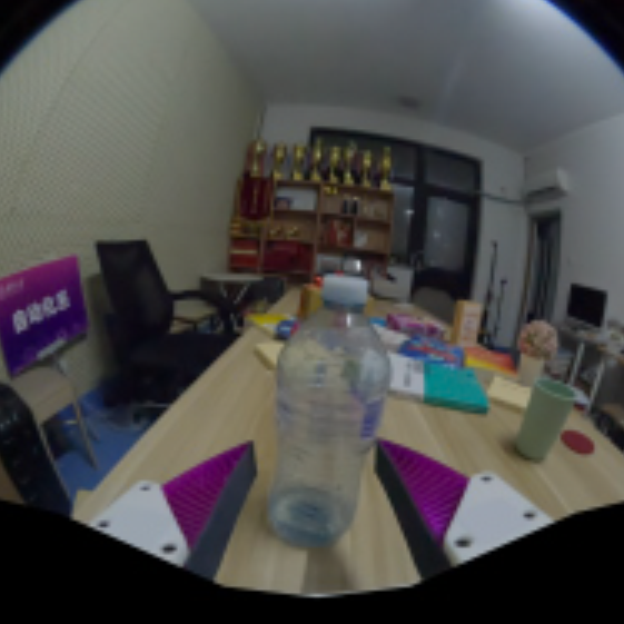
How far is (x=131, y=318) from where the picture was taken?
1146 millimetres

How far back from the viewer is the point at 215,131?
7.261 ft

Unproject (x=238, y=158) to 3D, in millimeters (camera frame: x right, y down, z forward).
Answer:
(-844, -1774, 2942)

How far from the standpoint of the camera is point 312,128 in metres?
3.225

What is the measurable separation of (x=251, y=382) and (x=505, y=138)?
14.443ft

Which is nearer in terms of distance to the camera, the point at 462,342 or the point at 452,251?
the point at 462,342

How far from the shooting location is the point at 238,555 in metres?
0.155

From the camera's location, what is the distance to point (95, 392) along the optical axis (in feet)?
4.197

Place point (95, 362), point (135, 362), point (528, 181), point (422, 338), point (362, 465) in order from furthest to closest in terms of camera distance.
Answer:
point (528, 181), point (95, 362), point (135, 362), point (422, 338), point (362, 465)

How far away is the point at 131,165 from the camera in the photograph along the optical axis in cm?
132.1

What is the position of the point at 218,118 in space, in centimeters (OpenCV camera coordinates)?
(-87.9, -183.2, 217.3)

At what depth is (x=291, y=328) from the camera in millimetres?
766

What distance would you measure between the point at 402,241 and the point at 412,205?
510mm

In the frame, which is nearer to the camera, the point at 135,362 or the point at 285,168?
the point at 135,362

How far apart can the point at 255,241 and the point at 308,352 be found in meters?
3.364

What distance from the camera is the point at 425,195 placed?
3.350 metres

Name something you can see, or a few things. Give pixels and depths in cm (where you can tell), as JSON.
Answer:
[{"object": "purple sign", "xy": [38, 308]}, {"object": "clear plastic water bottle", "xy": [328, 412]}, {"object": "pale green cup", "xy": [545, 415], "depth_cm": 27.4}, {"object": "wooden table", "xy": [178, 428], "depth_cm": 30.4}]

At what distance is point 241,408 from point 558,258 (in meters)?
4.042
